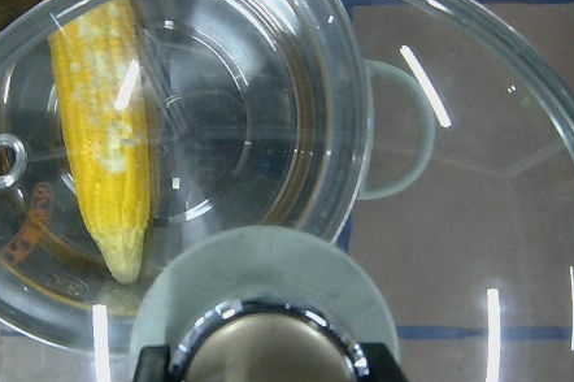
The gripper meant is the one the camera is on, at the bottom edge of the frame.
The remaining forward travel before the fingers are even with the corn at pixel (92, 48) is 176 mm.
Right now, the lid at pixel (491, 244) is 318 mm from the gripper tips.
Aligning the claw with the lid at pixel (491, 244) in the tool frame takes 178 mm to the right and 31 mm down.
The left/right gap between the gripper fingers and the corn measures 80 mm to the left.
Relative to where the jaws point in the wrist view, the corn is 99 mm up.
